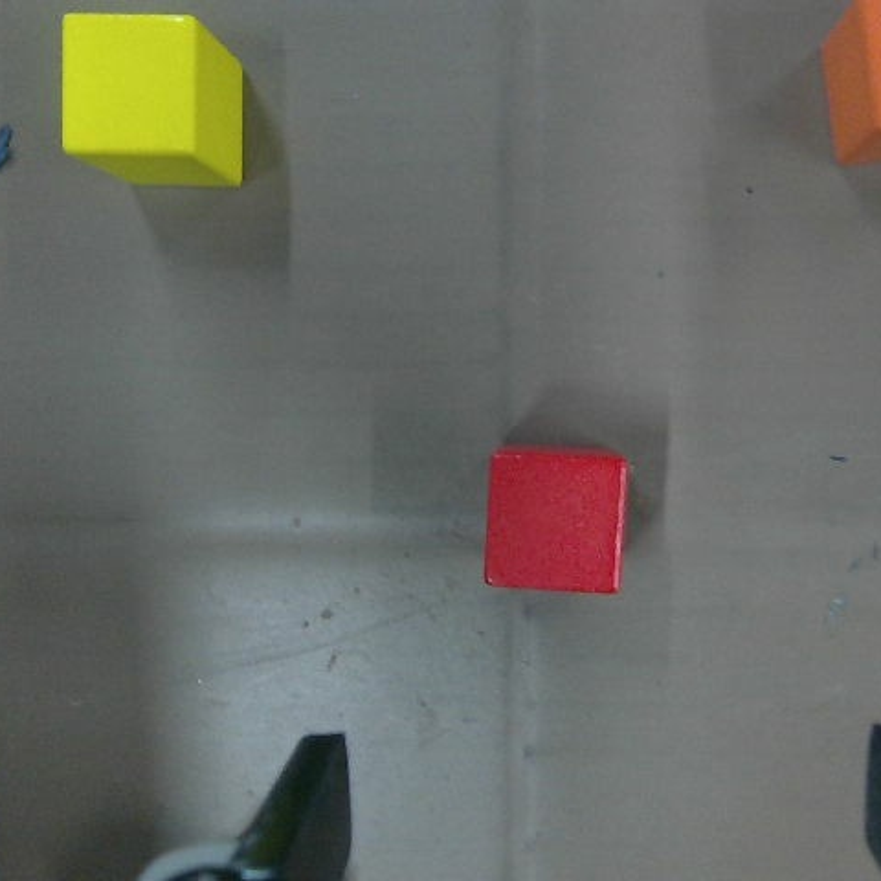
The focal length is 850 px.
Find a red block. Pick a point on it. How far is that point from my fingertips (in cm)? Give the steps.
Where the fingertips would meet: pixel (602, 747), depth ≈ 16.0 cm
Red block: pixel (558, 500), depth ≈ 28.8 cm
Ahead = object depth - fingertip depth = 28.8 - 16.0 = 12.8 cm
Right of the fingertips ≈ -0.5 cm
Down from the fingertips ≈ -3.8 cm
Total distance = sqrt(ahead^2 + right^2 + down^2) = sqrt(12.8^2 + (-0.5)^2 + (-3.8)^2) = 13.4 cm
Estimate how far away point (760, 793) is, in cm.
34.0
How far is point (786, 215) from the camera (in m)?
0.327
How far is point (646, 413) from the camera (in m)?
0.333
